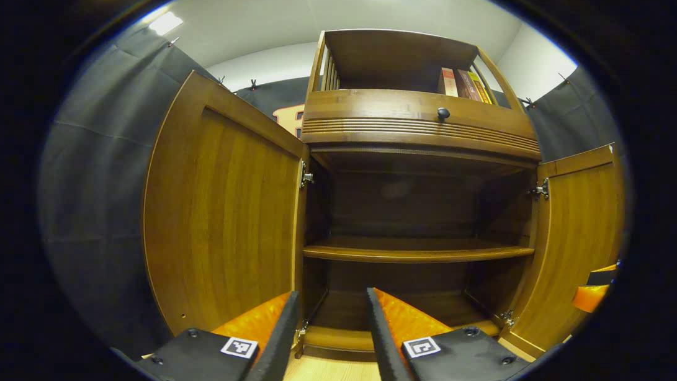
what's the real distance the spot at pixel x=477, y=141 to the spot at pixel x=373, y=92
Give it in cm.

25.5 centimetres

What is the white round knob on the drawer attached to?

The knob is dark rather than white, and it is attached to the front of the wooden drawer.

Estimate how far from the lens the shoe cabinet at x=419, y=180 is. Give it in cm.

67.0 centimetres

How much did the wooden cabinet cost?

Can't tell from the photo.

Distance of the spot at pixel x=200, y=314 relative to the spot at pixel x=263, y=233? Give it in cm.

15.6 centimetres

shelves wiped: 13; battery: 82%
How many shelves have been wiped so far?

13 shelves.

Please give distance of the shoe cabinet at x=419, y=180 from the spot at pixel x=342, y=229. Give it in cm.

34.0 centimetres

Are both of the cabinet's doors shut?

No, both doors are swung open.

